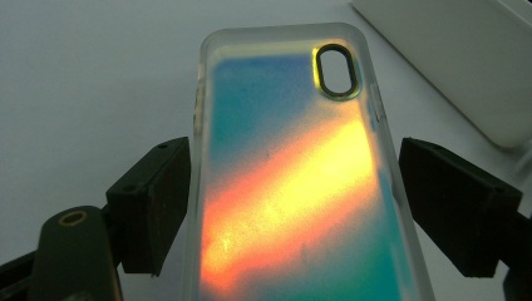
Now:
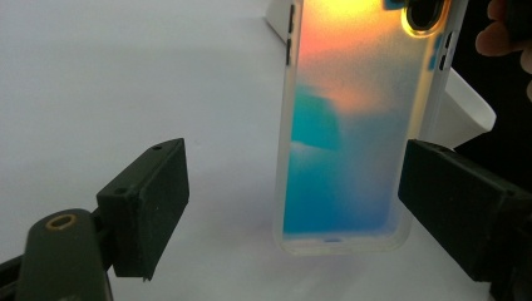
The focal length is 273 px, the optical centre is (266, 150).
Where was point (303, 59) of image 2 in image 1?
moved
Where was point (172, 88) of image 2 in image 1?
hidden
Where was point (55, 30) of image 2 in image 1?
[202, 36]
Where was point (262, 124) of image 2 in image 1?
hidden
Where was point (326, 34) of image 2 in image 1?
moved
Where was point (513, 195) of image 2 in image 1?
on the gripper
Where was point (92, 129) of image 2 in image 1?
hidden
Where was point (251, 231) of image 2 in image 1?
hidden
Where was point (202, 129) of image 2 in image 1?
hidden
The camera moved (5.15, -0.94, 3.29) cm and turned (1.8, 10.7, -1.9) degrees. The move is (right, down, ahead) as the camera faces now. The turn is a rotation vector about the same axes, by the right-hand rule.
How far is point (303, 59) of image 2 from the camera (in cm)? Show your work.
Match in image 1: it moved, so can't triangulate
Depth ~ 12.3 cm
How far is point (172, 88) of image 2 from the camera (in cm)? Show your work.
Match in image 1: hidden, so can't triangulate
Depth ~ 20.9 cm
